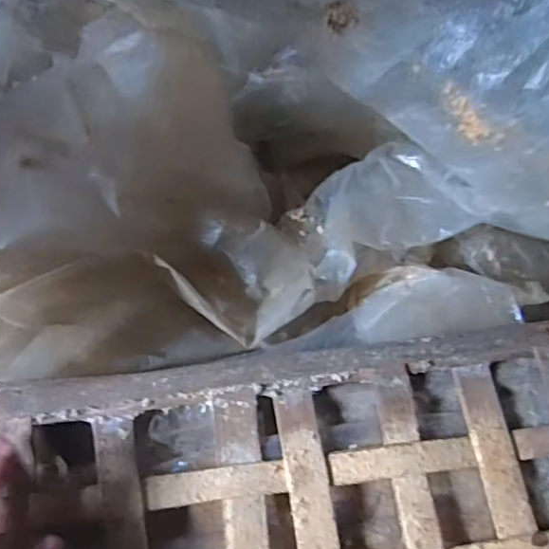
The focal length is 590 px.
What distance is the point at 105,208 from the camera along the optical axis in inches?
19.97

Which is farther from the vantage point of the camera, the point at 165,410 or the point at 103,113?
the point at 103,113

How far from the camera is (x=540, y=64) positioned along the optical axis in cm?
48.5

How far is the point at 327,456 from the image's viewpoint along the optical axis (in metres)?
0.45

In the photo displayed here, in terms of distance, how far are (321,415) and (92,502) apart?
19.4 centimetres

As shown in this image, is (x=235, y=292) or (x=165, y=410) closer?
(x=165, y=410)

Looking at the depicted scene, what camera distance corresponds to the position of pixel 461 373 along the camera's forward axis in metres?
0.49

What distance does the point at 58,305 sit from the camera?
48.2 centimetres

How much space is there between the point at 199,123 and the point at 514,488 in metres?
0.41

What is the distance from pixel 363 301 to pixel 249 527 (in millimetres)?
260

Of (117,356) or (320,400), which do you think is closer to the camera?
(320,400)

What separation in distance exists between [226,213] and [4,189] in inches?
7.82

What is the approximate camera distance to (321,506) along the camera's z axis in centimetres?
42.4

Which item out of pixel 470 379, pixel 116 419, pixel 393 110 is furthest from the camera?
pixel 393 110

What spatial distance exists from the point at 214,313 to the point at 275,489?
0.18 meters

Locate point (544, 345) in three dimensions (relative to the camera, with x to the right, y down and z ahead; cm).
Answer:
(22.7, 6.6, 51.0)

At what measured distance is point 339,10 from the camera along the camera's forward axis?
568 millimetres

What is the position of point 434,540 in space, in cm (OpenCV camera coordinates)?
(12.1, 20.3, 42.0)

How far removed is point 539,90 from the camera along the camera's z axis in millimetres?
487

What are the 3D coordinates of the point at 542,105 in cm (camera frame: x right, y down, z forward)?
(19.8, -11.7, 48.7)

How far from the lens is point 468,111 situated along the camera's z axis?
1.680 feet

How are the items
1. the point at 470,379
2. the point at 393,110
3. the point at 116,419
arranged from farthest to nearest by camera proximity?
the point at 393,110
the point at 470,379
the point at 116,419

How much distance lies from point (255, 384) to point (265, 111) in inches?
14.82
